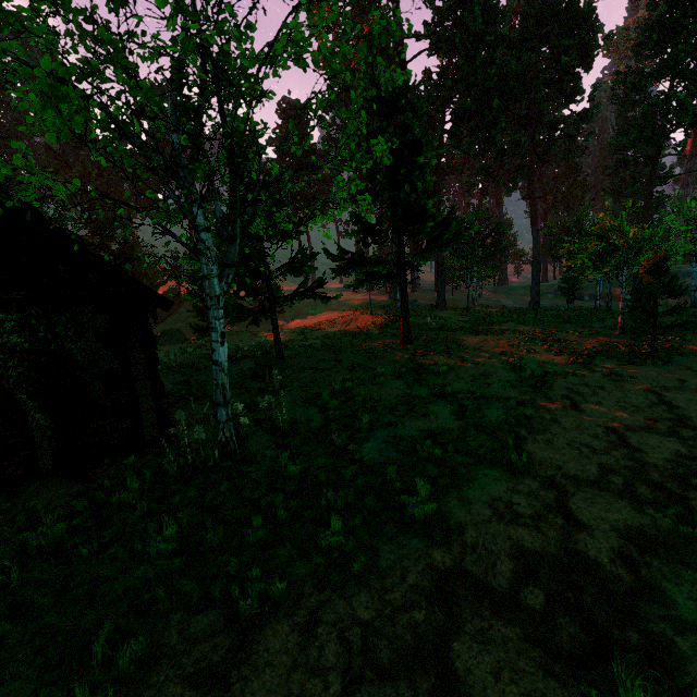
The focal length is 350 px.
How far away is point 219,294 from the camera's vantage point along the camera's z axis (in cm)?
713

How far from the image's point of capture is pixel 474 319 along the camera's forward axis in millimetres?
23281

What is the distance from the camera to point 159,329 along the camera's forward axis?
42188mm

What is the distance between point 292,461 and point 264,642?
3523mm

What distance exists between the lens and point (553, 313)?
85.7ft

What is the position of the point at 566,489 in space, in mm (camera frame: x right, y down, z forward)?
(3698, 2389, 5902)

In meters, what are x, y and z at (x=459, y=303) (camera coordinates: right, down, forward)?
(11.86, -4.85, 37.41)

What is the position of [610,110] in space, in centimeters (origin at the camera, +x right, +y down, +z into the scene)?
(5740, -5215, 7638)

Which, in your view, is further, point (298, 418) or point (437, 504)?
point (298, 418)

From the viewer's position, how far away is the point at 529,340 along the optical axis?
1593 centimetres

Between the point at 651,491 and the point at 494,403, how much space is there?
14.4ft

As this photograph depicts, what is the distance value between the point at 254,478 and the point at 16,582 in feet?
11.1

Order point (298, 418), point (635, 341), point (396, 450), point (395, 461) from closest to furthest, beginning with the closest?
point (395, 461) → point (396, 450) → point (298, 418) → point (635, 341)

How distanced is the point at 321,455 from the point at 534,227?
105 feet

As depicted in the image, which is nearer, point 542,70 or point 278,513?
point 278,513

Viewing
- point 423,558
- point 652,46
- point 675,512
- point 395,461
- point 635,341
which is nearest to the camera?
point 423,558

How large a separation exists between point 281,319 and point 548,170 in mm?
61043

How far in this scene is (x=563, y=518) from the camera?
5230 mm

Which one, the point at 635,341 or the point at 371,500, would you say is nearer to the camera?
the point at 371,500

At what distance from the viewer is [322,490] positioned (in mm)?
5922

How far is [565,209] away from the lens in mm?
54438

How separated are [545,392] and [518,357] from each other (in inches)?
97.7

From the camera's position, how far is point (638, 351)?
13648mm
